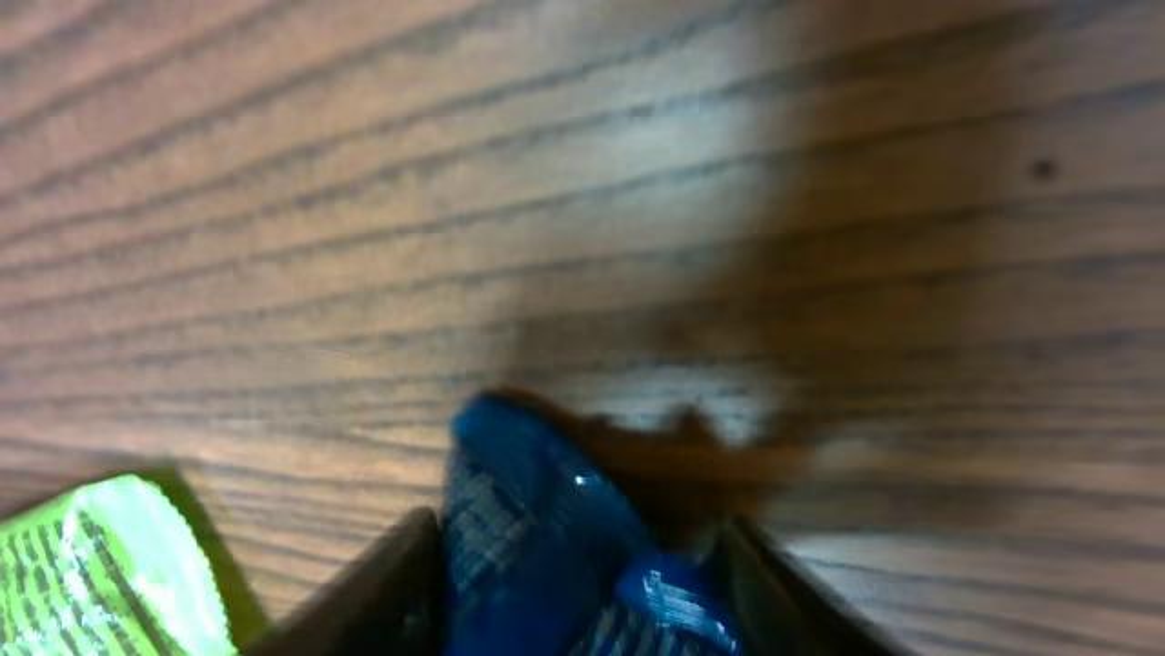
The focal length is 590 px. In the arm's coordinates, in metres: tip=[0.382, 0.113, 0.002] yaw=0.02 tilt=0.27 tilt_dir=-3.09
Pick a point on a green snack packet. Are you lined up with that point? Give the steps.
Green snack packet: pixel (106, 580)
Spot straight below the gripper: (593, 495)
Error right in the image ≈ -0.120 m
Error up in the image ≈ -0.046 m
Image right, in the arm's axes = (cos(yaw), sin(yaw)) = (cos(0.02), sin(0.02)) = (1.000, 0.020)
Image up, in the arm's axes = (-sin(yaw), cos(yaw)) = (-0.020, 1.000)
Move = error right × image right + error up × image up = -0.120 × (1.000, 0.020) + (-0.046) × (-0.020, 1.000) = (-0.119, -0.048) m
Target = tip + move = (0.382, 0.113) + (-0.119, -0.048) = (0.263, 0.065) m
Distance to move = √((-0.119)² + (-0.048)²) = 0.128 m
Lined up (within 0.02 m)? 0.128 ≥ 0.02, so no
